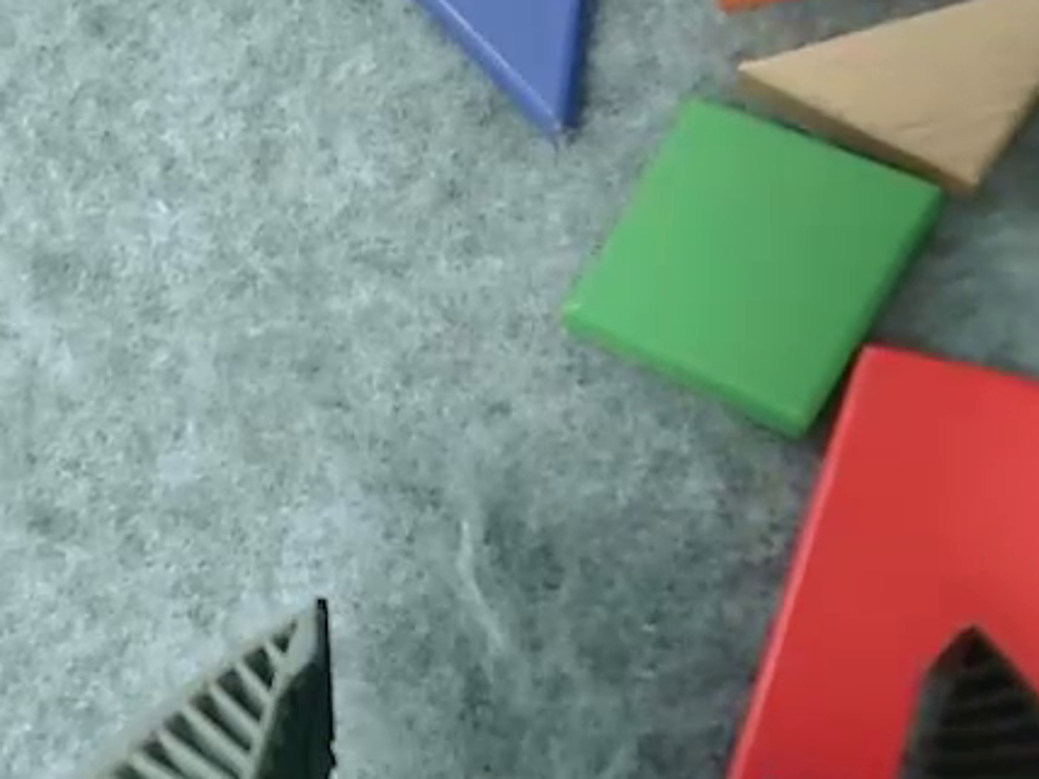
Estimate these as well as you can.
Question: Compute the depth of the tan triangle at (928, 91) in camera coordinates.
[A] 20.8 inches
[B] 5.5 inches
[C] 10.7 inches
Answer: B

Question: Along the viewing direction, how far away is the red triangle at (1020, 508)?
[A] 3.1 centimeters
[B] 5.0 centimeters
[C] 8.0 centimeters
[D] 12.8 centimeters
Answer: D

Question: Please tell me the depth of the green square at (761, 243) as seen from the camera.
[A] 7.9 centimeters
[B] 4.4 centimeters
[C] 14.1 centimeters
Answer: C

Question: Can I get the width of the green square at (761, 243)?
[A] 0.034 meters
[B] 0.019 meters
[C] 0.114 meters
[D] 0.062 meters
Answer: A

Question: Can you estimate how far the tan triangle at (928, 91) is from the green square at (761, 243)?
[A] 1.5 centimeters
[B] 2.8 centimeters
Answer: B

